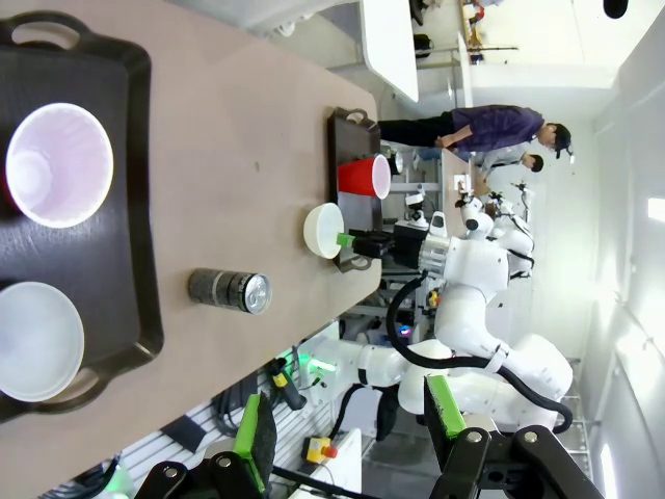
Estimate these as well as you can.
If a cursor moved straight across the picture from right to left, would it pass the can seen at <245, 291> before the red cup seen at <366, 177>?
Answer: no
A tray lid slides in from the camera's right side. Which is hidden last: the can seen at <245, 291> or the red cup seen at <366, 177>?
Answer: the can
